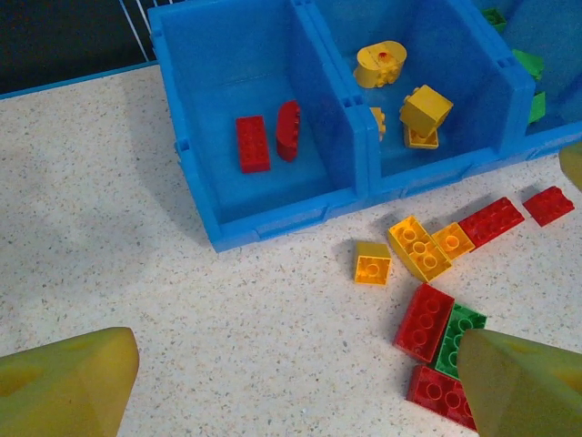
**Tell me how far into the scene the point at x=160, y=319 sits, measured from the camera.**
34.1 centimeters

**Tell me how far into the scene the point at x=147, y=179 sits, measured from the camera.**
40.1 centimeters

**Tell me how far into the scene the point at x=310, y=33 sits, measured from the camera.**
33.7 centimeters

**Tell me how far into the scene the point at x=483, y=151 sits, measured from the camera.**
35.0 centimeters

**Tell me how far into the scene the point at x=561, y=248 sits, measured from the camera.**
37.0 centimeters

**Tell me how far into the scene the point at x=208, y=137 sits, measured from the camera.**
41.9 centimeters

